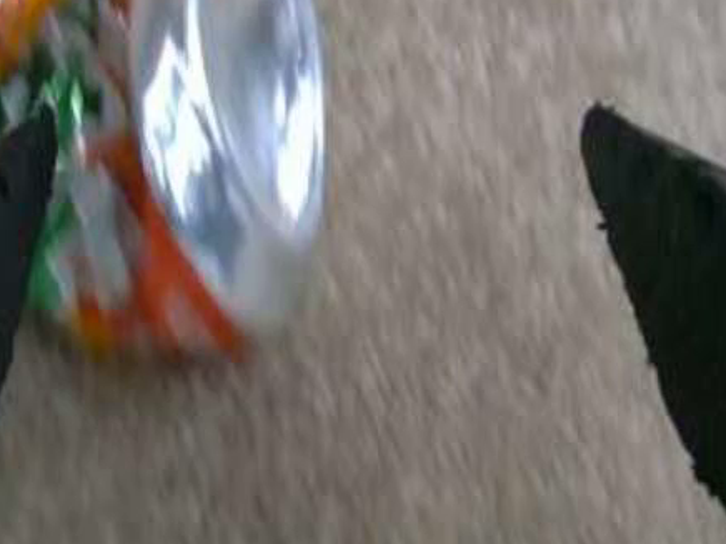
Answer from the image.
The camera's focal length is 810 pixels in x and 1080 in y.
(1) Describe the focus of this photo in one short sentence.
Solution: The photo is blurry, with the object and the surface beneath it both looking smeared.
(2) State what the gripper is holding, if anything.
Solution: Nothing, the jaws are open
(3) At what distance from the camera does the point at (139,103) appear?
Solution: 12.6 cm
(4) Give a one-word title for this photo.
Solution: Can
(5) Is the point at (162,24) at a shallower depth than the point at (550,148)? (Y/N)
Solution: Y
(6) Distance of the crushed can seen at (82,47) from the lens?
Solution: 13.0 cm
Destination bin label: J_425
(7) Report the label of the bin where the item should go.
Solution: J_425
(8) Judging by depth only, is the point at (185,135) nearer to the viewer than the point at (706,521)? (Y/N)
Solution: Y
